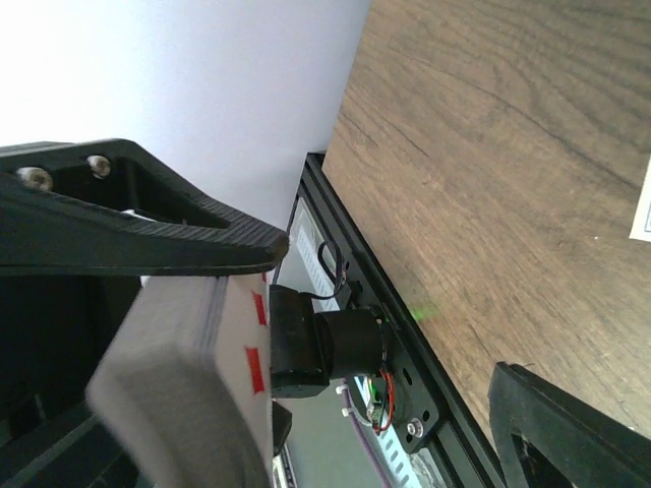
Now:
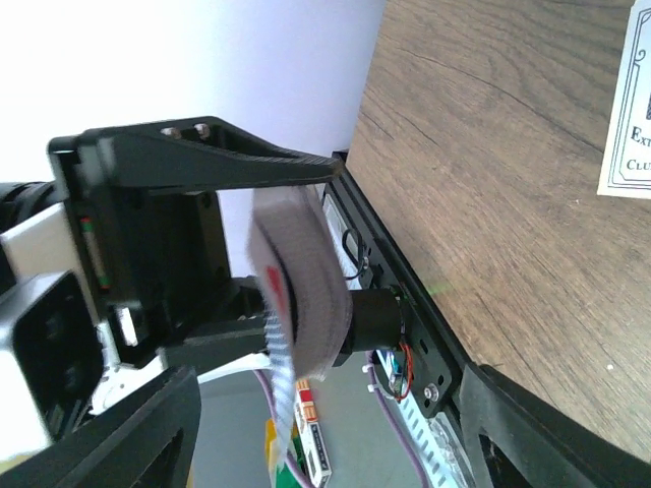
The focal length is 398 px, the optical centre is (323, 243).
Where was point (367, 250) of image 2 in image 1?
[345, 264]
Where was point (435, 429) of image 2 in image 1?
[418, 466]
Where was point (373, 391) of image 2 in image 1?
[348, 416]
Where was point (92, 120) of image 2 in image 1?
[33, 106]
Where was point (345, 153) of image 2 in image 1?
[322, 154]
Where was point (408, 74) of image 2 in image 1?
[397, 77]
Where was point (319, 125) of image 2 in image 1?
[295, 124]
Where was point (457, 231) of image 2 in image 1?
[449, 254]
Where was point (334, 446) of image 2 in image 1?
[301, 464]
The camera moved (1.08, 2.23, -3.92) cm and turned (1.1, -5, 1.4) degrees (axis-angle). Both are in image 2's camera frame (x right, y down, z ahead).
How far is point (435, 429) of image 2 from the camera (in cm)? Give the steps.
Same point in image 1: (418, 466)
Lens distortion: small
Without the rotation = (418, 466) rotated by (-1.1, 5, -1.4) degrees = (463, 479)
Disparity in y = 479 - 429 = 50 px
Pixels from centre = 479 - 243 = 236 px
Depth = (focal length * move down - pixels from centre * move ahead) / disparity = (398 * 2.23 - 236 * (-3.92)) / 50 = (887.54 - (-925.12)) / 50 = 1812.66 / 50 = 36.3 cm
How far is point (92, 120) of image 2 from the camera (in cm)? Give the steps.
Same point in image 1: (33, 106)
Lens distortion: small
Without the rotation = (33, 106) rotated by (-1.1, 5, -1.4) degrees = (82, 128)
Disparity in x = 82 - 92 = -10 px
Pixels from centre = 82 - 323 = -241 px
Depth = (focal length * move right - pixels from centre * move ahead) / disparity = (398 * 1.08 - (-241) * (-3.92)) / (-10) = (429.84 - 944.72) / (-10) = -514.88 / (-10) = 51.5 cm
